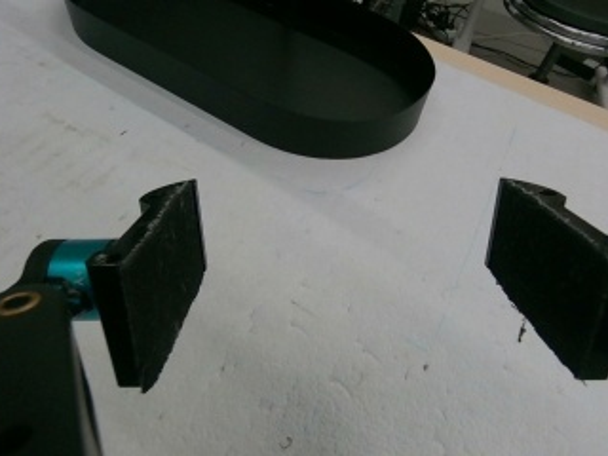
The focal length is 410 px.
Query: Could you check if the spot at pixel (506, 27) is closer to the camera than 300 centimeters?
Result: Yes.
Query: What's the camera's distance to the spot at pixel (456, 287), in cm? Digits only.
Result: 20.6
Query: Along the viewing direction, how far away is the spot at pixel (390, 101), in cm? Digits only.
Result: 30.1
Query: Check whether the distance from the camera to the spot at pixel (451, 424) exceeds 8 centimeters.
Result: Yes.
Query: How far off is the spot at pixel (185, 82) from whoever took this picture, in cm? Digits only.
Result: 26.2
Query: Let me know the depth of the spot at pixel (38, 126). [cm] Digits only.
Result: 24.5
